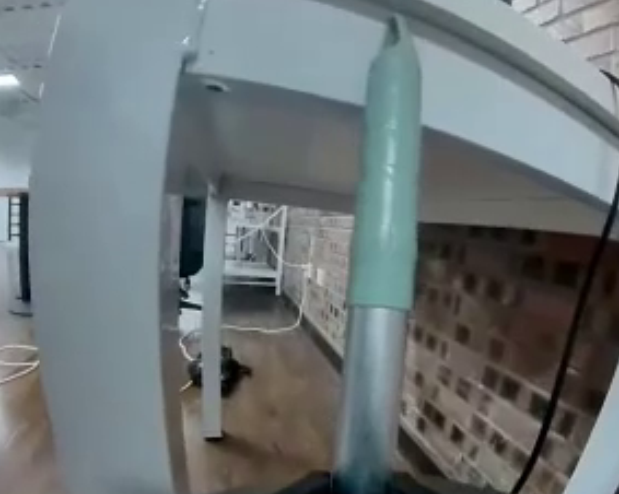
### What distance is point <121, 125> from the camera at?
10.9cm

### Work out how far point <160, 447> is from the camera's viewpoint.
12.0cm

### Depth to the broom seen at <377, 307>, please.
9.9cm

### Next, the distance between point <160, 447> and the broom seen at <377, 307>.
10.9cm

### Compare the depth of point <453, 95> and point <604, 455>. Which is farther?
Point <604, 455>

